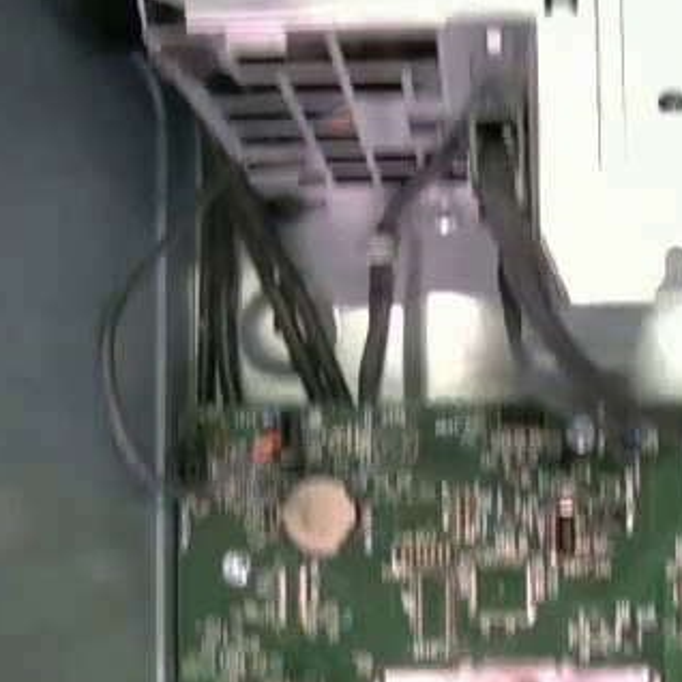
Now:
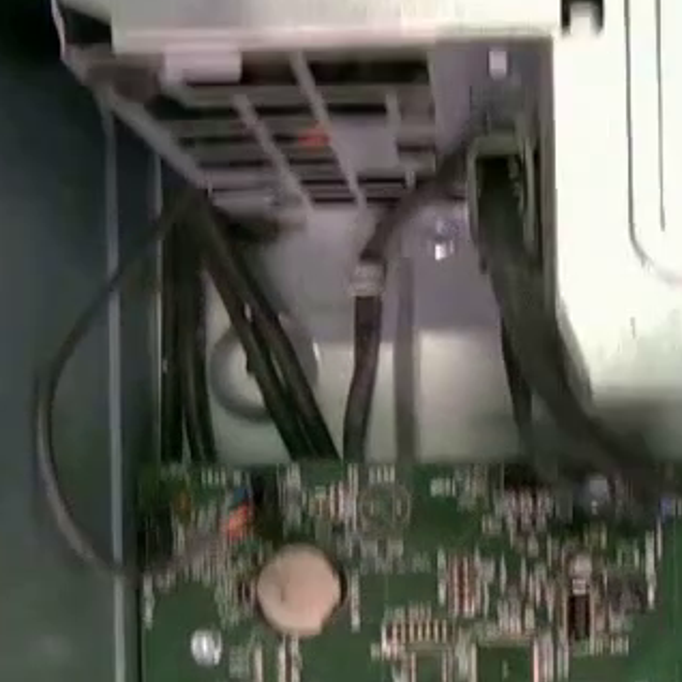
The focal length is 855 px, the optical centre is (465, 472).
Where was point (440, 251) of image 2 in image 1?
[445, 226]
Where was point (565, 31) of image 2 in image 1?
[547, 13]
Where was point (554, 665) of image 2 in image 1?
[545, 585]
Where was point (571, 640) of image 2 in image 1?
[559, 560]
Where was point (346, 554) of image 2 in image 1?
[361, 486]
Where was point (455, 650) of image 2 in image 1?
[457, 572]
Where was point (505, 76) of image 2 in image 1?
[499, 53]
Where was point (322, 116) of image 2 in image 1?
[349, 93]
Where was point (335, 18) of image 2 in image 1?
[363, 3]
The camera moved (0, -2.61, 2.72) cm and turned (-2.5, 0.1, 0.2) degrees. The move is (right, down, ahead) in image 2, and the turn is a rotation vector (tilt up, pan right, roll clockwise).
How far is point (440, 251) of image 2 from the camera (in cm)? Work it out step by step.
Match in image 1: (445, 226)
Lens distortion: small
With the camera's turn undone = (445, 226) rotated by (2.5, -0.1, -0.2) degrees = (442, 185)
Disparity in y = 185 - 251 = -66 px
Pixels from centre = 185 - 472 = -287 px
Depth = (focal length * move down - pixels from centre * move ahead) / disparity = (855 * (-2.61) - (-287) * 2.72) / (-66) = (-2231.55 - (-780.64)) / (-66) = -1450.91 / (-66) = 22.0 cm
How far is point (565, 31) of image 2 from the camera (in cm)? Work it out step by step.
Match in image 1: (547, 13)
Lens distortion: small
With the camera's turn undone = (547, 13) rotated by (2.5, -0.1, -0.2) degrees = (546, -36)
Disparity in y = -36 - 31 = -67 px
Pixels from centre = -36 - 472 = -508 px
Depth = (focal length * move down - pixels from centre * move ahead) / disparity = (855 * (-2.61) - (-508) * 2.72) / (-67) = (-2231.55 - (-1381.76)) / (-67) = -849.79 / (-67) = 12.7 cm
